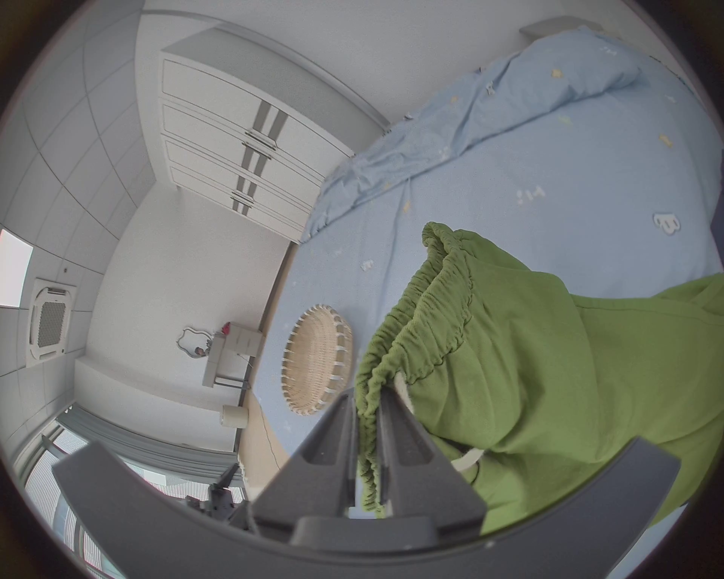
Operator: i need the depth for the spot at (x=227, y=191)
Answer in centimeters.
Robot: 155.6
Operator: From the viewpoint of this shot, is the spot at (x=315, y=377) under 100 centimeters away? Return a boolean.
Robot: true
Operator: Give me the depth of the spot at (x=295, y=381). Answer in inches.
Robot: 19.5
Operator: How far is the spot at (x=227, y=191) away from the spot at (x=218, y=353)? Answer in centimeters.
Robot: 227.4
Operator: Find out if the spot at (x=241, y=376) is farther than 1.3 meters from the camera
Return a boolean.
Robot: true
